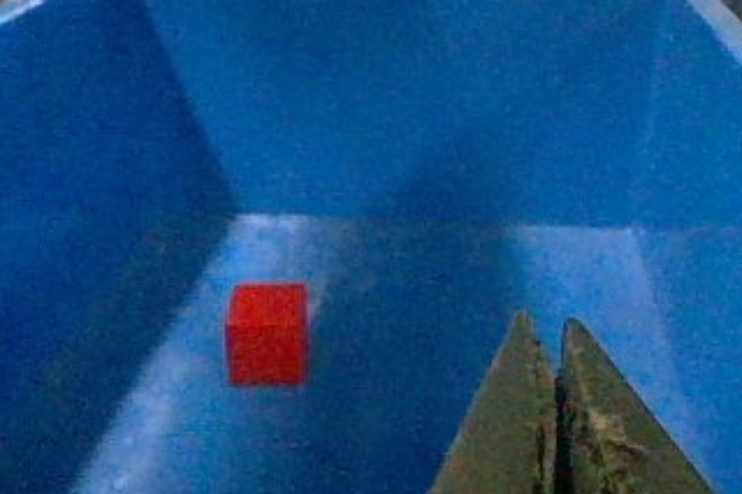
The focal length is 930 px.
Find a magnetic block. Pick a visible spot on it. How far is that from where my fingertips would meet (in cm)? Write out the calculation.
Where the fingertips would meet: pixel (545, 346), depth ~ 10.1 cm
Magnetic block: pixel (267, 332), depth ~ 43.5 cm
Forward = object depth - fingertip depth = 43.5 - 10.1 = 33.4 cm
Right of the fingertips ~ -10.1 cm
Down from the fingertips ~ 6.9 cm
Straight-line distance = sqrt(forward**2 + right**2 + down**2) = sqrt(33.4**2 + (-10.1)**2 + 6.9**2) = 35.6 cm
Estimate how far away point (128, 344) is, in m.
0.475
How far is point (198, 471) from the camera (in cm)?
39.5
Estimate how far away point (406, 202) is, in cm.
60.7
